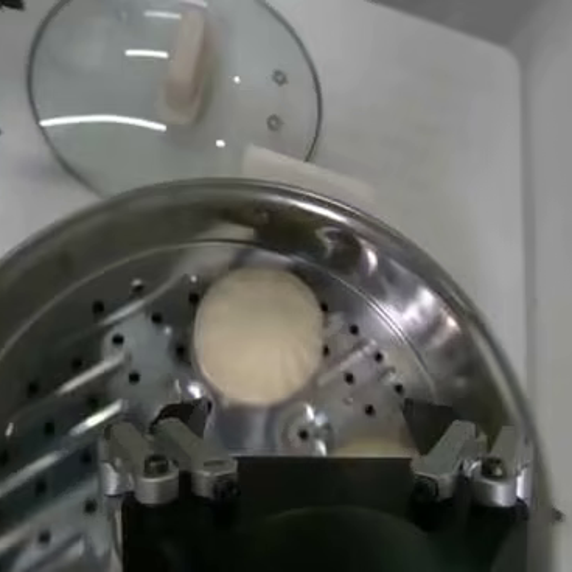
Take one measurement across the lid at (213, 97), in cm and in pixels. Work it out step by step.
Physical span ≈ 27.8 cm
Endpoints: (30, 97), (319, 97)
Span in the image = 319 - 30 = 289 px
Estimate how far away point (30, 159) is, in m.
0.448
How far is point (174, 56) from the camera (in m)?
0.429
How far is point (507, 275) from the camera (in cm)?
53.9
